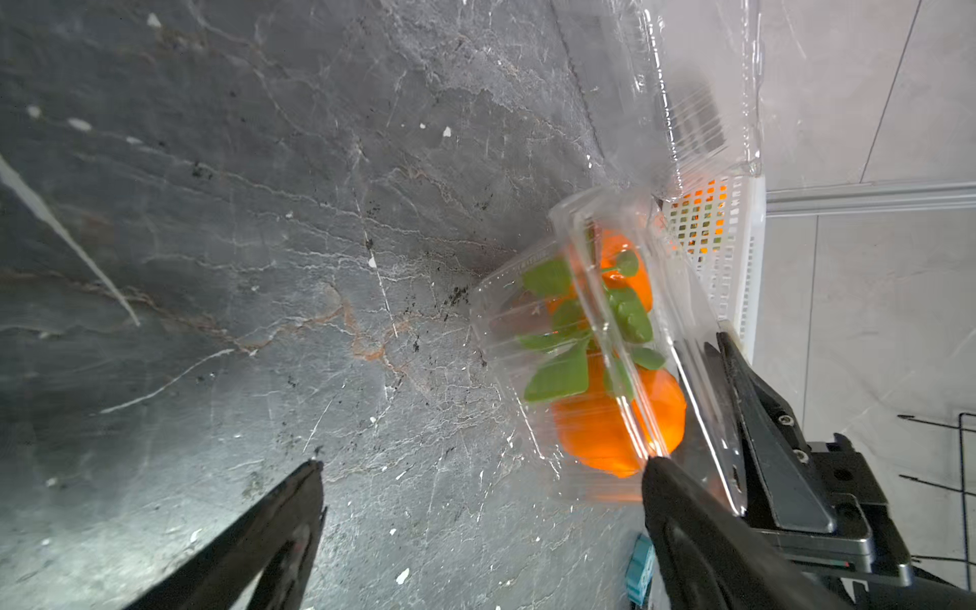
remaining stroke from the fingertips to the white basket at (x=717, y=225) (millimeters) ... 330
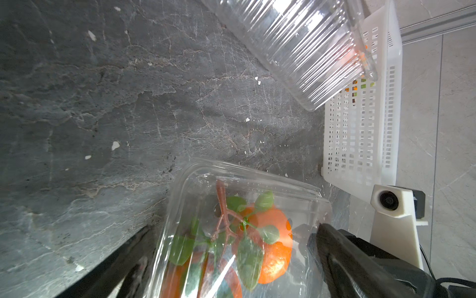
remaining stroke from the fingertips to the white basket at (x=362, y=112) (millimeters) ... 223
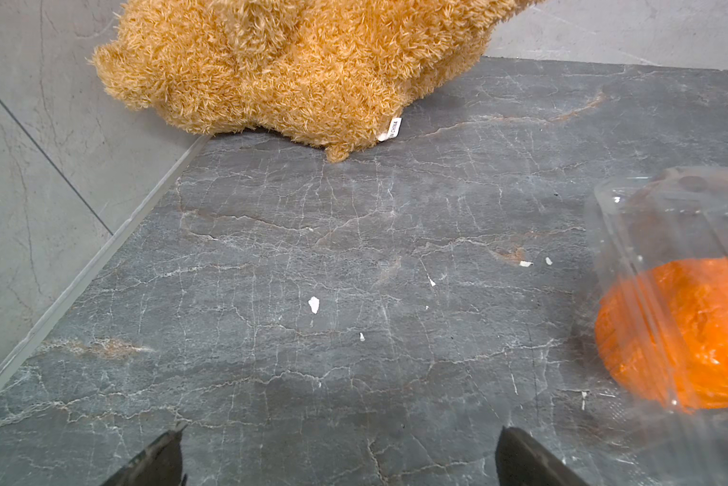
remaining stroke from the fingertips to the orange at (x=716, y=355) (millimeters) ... 22
